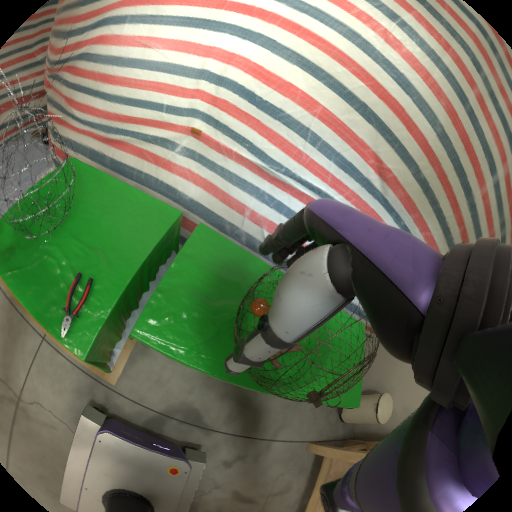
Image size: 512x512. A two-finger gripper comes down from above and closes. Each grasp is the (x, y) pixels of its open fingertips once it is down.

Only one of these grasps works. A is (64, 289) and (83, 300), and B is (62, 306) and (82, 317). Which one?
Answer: B

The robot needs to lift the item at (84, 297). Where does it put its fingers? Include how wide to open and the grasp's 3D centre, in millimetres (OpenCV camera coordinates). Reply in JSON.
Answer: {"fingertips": [[63, 294], [85, 310]], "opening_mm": 88, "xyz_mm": [-524, 134, 390]}

